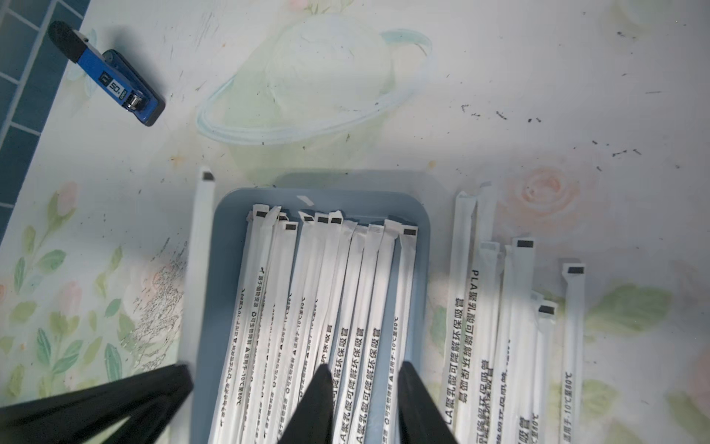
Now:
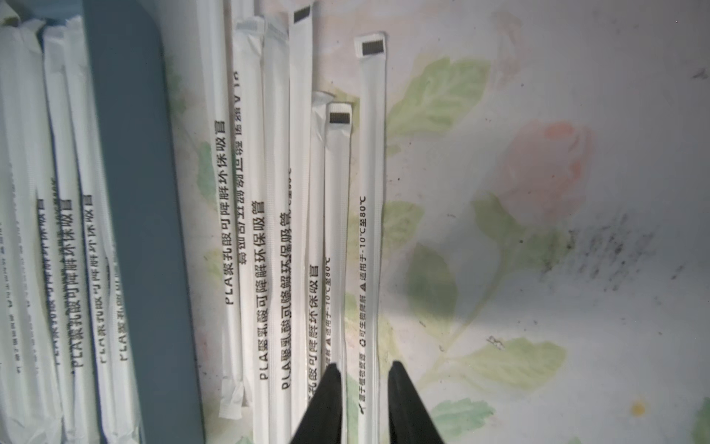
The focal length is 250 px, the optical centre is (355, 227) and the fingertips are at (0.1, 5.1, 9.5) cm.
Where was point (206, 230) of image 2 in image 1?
[430, 366]
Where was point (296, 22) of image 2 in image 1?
[519, 246]
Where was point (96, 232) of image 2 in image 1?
[377, 355]
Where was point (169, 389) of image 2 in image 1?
out of view
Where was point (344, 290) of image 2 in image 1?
out of view
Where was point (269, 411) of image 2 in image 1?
out of view
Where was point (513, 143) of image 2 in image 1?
[700, 356]
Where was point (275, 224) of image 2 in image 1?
[497, 379]
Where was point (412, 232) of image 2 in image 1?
[608, 407]
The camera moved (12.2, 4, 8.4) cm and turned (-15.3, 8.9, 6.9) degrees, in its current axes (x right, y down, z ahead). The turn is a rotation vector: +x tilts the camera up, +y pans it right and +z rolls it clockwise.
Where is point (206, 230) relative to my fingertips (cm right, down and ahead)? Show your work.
In image 1: (430, 366)
Lens distortion: small
Corrected for the turn = (430, 366) rotated by (15.3, -8.9, -6.9) degrees = (394, 279)
Parallax in x = 394 - 206 = 188 px
Pixels from centre = 394 - 355 = 39 px
Depth = (focal length × move right - pixels from centre × move ahead) / parallax = (250 × 12.2 - 39 × 8.4) / 188 = (3050 - 327.6) / 188 = 2722.4 / 188 = 14.5 cm
Right of the camera = (x - centre x) × depth / focal length = (206 - 355) × 14.5 / 250 = -8.6 cm
Down from the camera = (y - centre y) × depth / focal length = (230 - 227) × 14.5 / 250 = 0.2 cm
Offset = (right, down, depth) - fingertips = (-8.6, 0.2, 14.5) - (0.1, 5.1, 9.5) = (-8.7, -4.9, 5.0) cm
Between the fingers? no
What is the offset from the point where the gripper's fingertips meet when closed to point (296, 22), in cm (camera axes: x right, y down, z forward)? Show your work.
In image 1: (519, 246)
Lens distortion: small
Corrected for the turn = (519, 246) rotated by (15.3, -8.9, -6.9) degrees = (468, 163)
Parallax in x = 468 - 296 = 172 px
Pixels from centre = 468 - 355 = 113 px
Depth = (focal length × move right - pixels from centre × move ahead) / parallax = (250 × 12.2 - 113 × 8.4) / 172 = (3050 - 949.2) / 172 = 2100.8 / 172 = 12.2 cm
Right of the camera ≈ -2.9 cm
Down from the camera ≈ -9.4 cm
Offset = (right, down, depth) - fingertips = (-2.9, -9.4, 12.2) - (0.1, 5.1, 9.5) = (-3.0, -14.5, 2.7) cm
Between the fingers? no
